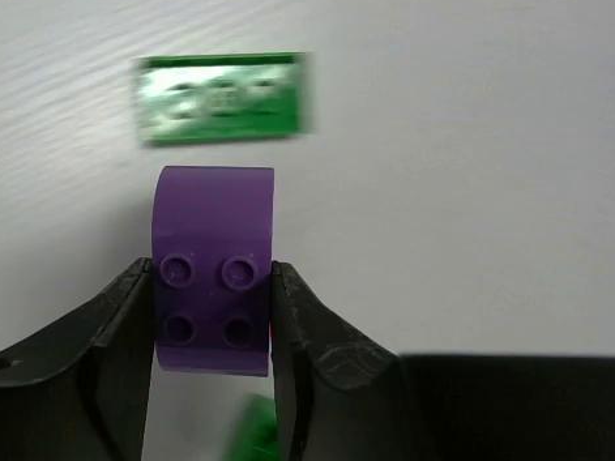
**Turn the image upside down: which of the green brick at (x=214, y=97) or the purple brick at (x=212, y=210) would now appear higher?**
the purple brick

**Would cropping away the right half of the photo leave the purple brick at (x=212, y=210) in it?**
yes

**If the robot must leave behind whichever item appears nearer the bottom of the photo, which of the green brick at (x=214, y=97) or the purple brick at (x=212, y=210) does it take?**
the green brick

